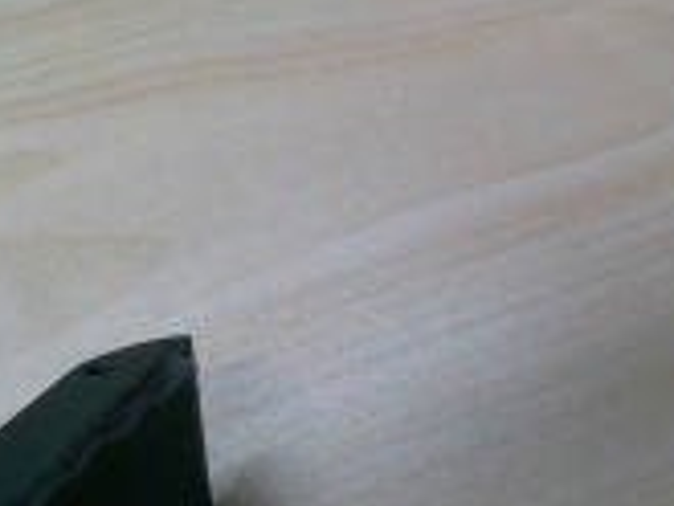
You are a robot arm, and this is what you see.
The estimated depth of point (528, 450) from the camera is 0.103m.
The estimated depth of point (263, 418) from the camera is 0.111m.
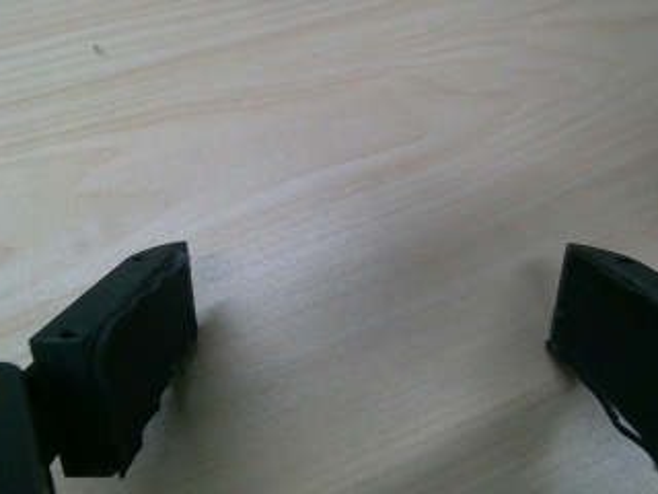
The estimated depth of point (426, 270) from the camera is 0.111m.
The estimated depth of point (356, 460) from the camera is 0.092m.
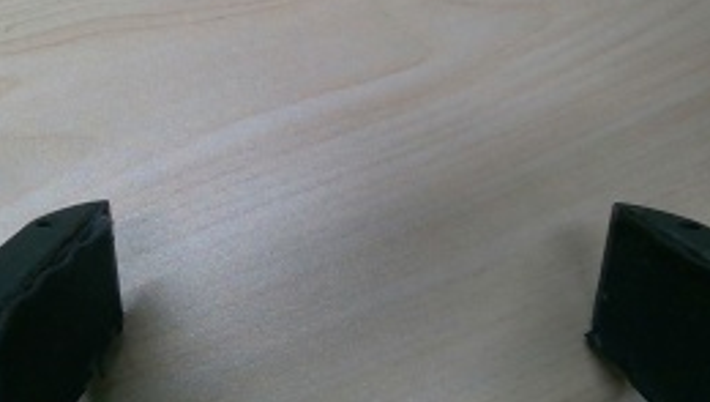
The estimated depth of point (102, 296) from the camera is 0.083m.
The estimated depth of point (323, 1) from the camera is 0.139m.
